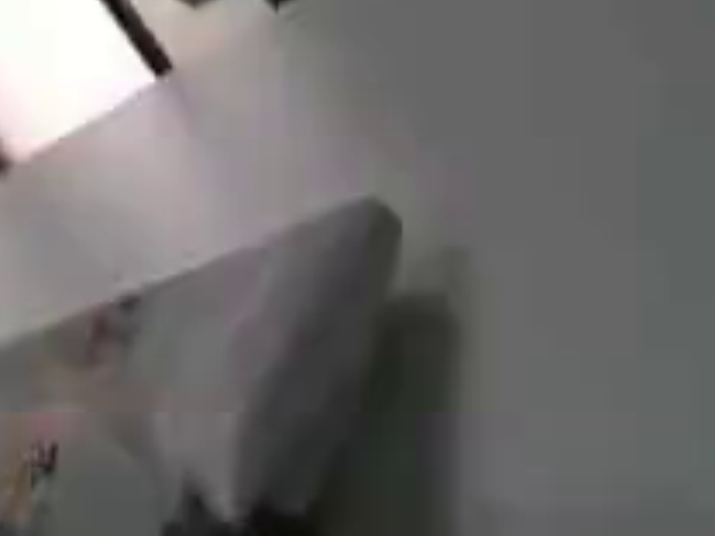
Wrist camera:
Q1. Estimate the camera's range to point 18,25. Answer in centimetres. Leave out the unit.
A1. 183.4

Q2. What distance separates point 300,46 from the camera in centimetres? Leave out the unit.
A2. 51.6

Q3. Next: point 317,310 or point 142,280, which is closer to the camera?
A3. point 317,310

